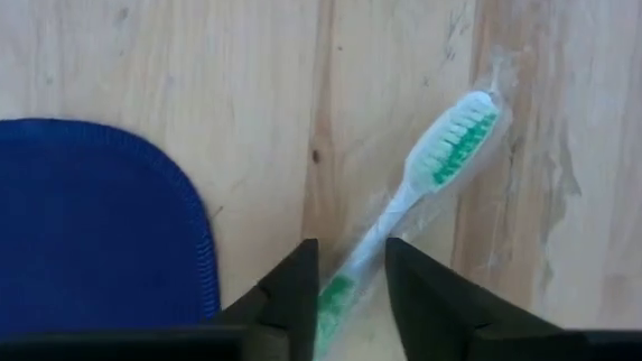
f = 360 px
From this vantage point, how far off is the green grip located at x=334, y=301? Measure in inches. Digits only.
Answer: 4.3
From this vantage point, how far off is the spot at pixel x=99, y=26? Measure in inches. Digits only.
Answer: 4.5
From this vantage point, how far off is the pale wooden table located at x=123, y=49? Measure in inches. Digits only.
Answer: 4.5
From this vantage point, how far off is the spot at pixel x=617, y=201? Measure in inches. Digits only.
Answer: 4.3
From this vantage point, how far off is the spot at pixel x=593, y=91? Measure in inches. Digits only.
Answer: 4.2
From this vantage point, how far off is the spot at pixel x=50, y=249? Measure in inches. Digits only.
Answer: 4.5
